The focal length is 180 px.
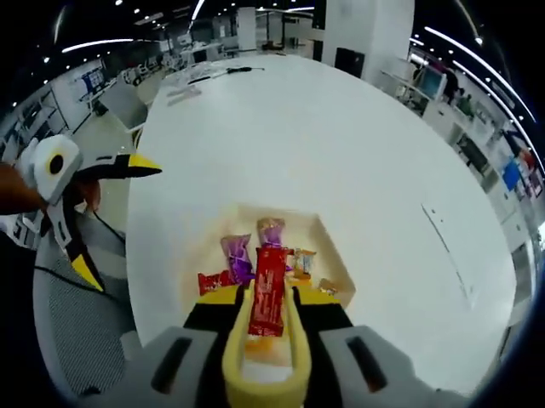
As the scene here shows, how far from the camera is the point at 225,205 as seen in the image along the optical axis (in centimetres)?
28.7

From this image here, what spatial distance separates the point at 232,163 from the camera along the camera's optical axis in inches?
13.33

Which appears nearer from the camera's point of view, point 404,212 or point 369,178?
point 404,212

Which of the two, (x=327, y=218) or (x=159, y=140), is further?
(x=159, y=140)

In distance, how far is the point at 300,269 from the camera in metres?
0.213

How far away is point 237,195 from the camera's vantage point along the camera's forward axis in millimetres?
297

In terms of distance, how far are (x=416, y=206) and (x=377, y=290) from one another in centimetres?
21.5

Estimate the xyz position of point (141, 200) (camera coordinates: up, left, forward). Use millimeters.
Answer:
(16, 254, 293)

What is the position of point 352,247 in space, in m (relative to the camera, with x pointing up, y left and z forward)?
(-0.060, -0.127, 0.245)

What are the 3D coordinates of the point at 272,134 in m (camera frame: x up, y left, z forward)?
(0.172, -0.010, 0.393)

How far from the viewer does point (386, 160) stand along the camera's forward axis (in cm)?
35.8

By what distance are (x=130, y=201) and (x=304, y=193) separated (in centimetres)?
34.8

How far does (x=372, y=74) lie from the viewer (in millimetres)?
1672

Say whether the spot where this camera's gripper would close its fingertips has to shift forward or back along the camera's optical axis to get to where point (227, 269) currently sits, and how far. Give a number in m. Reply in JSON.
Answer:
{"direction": "forward", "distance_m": 0.096}

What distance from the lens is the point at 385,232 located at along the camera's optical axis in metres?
0.257

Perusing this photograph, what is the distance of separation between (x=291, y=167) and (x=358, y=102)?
508mm

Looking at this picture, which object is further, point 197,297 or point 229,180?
point 229,180

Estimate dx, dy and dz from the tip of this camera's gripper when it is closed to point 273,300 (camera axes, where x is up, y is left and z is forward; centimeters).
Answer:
(-2.2, 0.7, 0.9)

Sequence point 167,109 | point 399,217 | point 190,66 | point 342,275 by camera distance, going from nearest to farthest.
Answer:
1. point 342,275
2. point 399,217
3. point 167,109
4. point 190,66

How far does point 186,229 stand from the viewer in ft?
0.859

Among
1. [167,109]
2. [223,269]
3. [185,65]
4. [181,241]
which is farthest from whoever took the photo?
[185,65]

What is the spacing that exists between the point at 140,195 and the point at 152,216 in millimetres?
70

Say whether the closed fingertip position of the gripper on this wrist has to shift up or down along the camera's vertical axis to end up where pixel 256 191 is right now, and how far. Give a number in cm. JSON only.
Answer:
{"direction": "up", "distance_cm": 8.3}

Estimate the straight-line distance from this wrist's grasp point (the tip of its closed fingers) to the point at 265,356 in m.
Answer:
0.116

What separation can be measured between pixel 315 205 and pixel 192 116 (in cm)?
45.7

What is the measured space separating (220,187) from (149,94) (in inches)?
166.14

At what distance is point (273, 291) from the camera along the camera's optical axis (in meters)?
0.141
